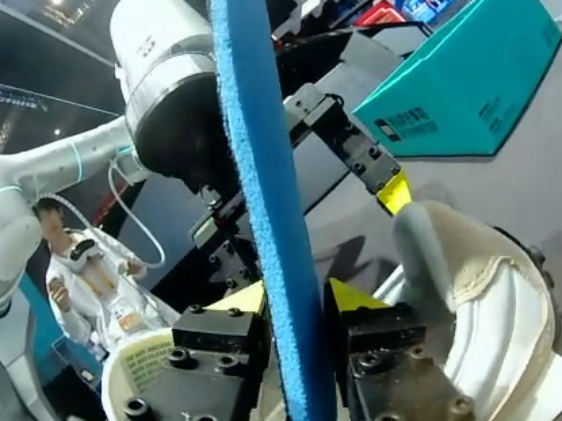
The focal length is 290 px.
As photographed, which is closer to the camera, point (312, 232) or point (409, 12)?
point (312, 232)

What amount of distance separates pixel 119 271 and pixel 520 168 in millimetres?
1332

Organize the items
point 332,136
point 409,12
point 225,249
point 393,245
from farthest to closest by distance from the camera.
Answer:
1. point 409,12
2. point 393,245
3. point 225,249
4. point 332,136

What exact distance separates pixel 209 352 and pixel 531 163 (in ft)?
0.976

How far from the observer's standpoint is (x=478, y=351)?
0.209 ft

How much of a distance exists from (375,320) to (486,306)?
0.035 meters

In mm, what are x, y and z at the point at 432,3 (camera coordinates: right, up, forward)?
(3320, 4493, 4441)

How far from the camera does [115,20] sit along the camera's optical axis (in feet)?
0.735

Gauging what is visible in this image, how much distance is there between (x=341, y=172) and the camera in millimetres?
2582

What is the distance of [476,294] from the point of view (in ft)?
0.227

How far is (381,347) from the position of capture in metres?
0.074

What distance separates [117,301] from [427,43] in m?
1.433

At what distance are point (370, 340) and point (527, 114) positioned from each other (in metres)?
0.355

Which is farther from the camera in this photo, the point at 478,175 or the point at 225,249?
the point at 478,175

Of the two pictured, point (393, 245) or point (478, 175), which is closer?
point (478, 175)

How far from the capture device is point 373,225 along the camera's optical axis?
0.432 meters

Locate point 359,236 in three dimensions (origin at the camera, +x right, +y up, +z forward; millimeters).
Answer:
(124, -42, 445)

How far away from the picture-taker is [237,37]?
0.214 feet

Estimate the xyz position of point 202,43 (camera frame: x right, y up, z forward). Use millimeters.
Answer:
(-62, 124, 186)

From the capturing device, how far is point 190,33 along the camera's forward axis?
18.4 centimetres

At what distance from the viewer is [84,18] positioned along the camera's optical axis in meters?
2.939

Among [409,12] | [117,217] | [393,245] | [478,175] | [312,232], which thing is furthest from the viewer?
[409,12]

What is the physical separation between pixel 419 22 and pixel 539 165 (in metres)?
3.116
